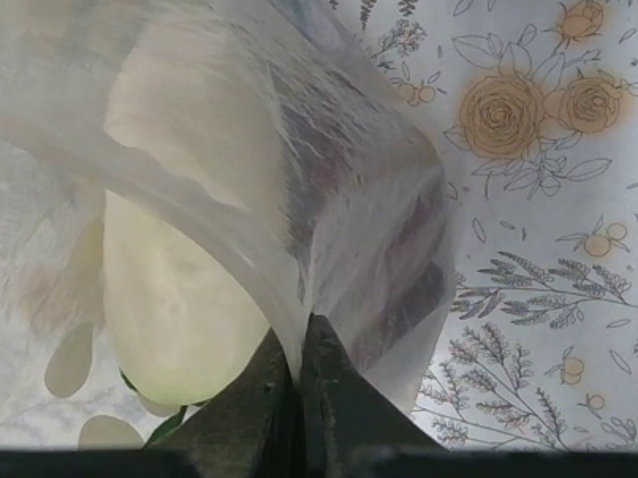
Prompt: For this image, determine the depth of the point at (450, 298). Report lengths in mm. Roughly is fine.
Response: 348 mm.

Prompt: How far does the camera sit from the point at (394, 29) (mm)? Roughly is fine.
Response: 349 mm.

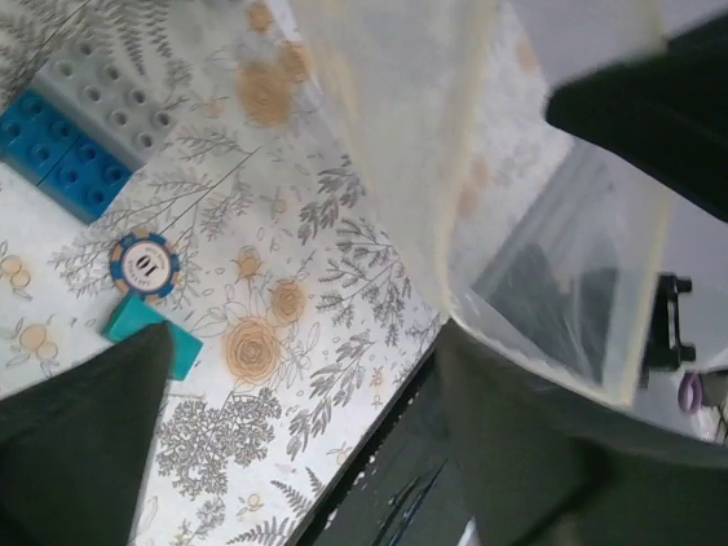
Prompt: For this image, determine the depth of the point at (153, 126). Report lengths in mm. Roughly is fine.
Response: 272 mm.

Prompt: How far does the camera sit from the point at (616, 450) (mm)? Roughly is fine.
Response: 71 mm.

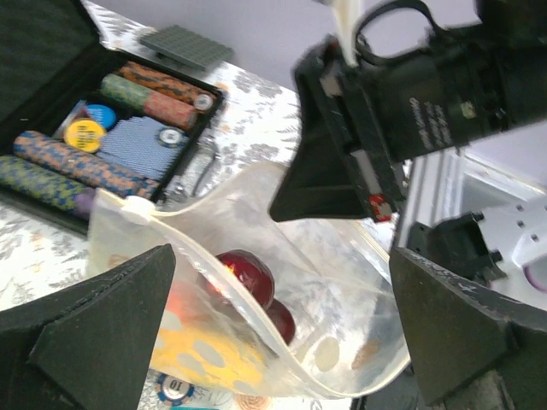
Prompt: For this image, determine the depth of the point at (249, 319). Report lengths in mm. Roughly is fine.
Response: 203 mm.

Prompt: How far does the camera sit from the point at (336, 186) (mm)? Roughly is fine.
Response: 233 mm.

